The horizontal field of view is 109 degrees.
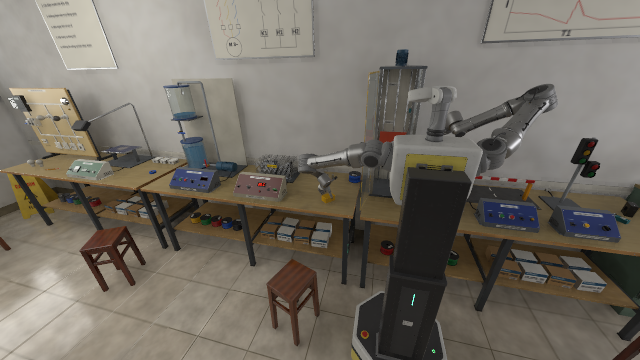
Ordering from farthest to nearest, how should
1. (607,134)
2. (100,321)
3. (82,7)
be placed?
(82,7) > (100,321) > (607,134)

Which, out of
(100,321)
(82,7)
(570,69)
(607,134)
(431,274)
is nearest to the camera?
(431,274)

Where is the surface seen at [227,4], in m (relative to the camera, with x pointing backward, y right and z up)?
(-1.862, -0.741, 1.406)

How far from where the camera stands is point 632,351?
1.305 metres

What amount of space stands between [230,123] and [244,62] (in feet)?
1.892

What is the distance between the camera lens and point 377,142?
3.431ft

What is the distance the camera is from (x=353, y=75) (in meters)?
1.874

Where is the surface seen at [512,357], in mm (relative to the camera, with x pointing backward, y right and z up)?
(-1520, 1258, -1160)

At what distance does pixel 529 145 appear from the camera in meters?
1.784

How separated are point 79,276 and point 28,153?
2548 millimetres

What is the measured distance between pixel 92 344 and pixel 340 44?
2.844 metres

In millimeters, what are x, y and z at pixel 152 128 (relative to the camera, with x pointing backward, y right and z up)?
(-2635, -1898, 584)

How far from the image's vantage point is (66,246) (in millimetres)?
2568

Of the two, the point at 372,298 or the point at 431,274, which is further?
the point at 372,298

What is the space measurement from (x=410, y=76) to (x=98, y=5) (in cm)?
287.5

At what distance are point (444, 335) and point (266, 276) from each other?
1.478 m

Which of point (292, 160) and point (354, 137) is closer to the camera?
point (354, 137)

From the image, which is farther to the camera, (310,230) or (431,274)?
(310,230)

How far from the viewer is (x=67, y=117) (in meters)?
2.487

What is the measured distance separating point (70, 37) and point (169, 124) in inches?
48.47

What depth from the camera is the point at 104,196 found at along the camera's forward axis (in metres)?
2.990

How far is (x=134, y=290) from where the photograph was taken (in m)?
2.042

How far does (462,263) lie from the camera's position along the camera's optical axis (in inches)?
73.92
